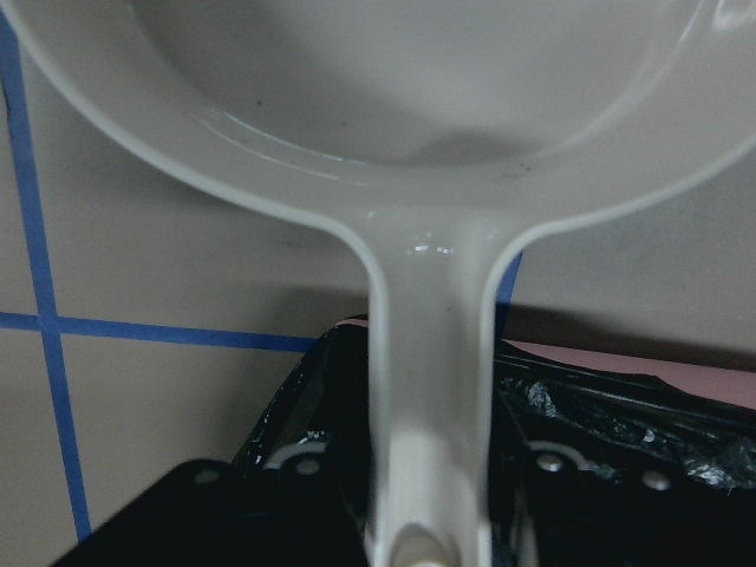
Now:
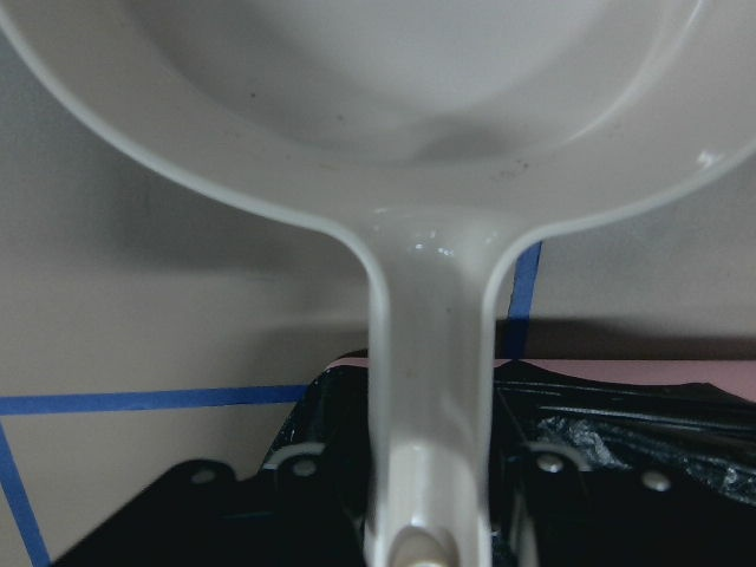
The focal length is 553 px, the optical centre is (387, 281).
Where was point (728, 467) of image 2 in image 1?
[650, 431]
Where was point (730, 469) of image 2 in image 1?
[652, 433]
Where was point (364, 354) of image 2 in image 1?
[367, 318]
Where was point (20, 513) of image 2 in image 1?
[63, 421]
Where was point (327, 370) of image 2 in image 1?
[335, 326]
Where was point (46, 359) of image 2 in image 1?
[106, 290]
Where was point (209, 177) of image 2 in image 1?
[270, 149]
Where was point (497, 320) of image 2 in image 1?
hidden
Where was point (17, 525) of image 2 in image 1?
[58, 431]
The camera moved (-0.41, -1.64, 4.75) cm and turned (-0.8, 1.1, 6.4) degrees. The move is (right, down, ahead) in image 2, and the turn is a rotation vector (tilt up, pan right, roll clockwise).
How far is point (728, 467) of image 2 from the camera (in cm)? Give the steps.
Same point in image 1: (650, 431)
Lens distortion: small
With the camera's turn undone = (650, 431) rotated by (0.8, -1.1, -6.4) degrees = (651, 392)
Shift in x = 651 - 728 = -77 px
Pixels from centre = 651 - 387 = 264 px
Depth = (focal length × move right - pixels from centre × move ahead) / shift = (553 × (-0.41) - 264 × 4.75) / (-77) = (-226.73 - 1254) / (-77) = -1480.73 / (-77) = 19.2 cm
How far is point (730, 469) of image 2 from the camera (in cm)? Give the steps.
Same point in image 1: (652, 433)
Lens distortion: small
With the camera's turn undone = (652, 433) rotated by (0.8, -1.1, -6.4) degrees = (653, 394)
Shift in x = 653 - 730 = -77 px
Pixels from centre = 653 - 387 = 266 px
Depth = (focal length × move right - pixels from centre × move ahead) / shift = (553 × (-0.41) - 266 × 4.75) / (-77) = (-226.73 - 1263.5) / (-77) = -1490.23 / (-77) = 19.4 cm
